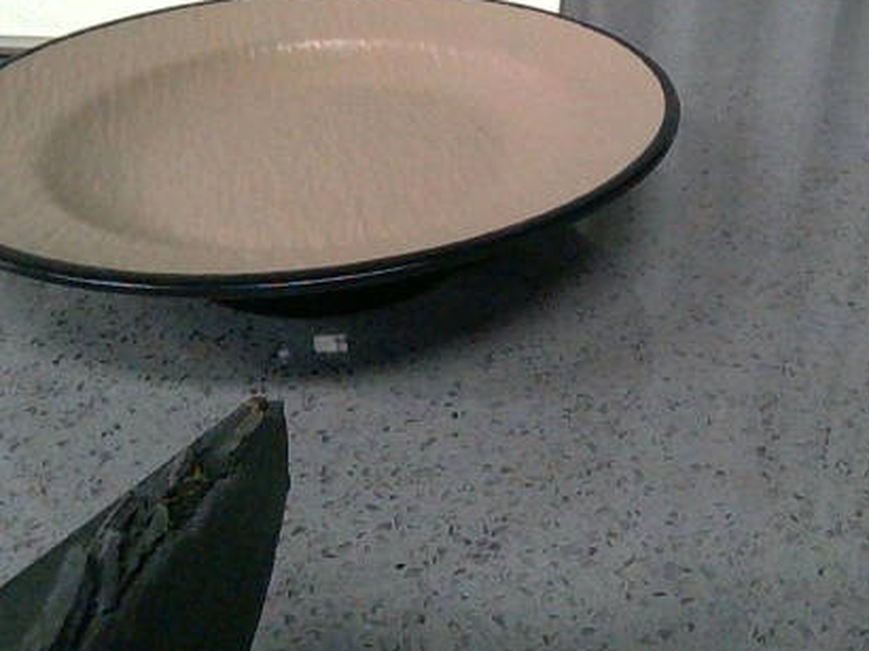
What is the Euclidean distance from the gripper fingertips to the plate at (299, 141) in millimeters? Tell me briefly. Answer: About 227 mm from the plate at (299, 141).
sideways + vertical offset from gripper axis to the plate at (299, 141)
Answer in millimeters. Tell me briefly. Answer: Move the gripper 95 mm left and 51 mm down.
